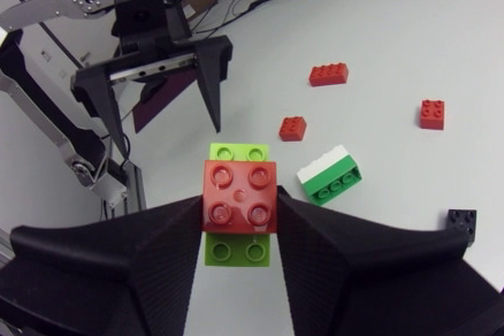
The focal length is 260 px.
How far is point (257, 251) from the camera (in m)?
0.12
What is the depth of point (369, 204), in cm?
25.3
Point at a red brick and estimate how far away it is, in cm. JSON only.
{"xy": [239, 197], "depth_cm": 11.1}
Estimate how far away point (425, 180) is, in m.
0.23
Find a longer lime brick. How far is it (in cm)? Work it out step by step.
Pixel: (238, 152)
Endpoints: (210, 151), (268, 151)
Apparent span = 268 - 210 = 58 px
Actual span ≈ 3.1 cm
Depth = focal length · actual span / apparent span = 260 · 3.1 / 58 = 13.9 cm
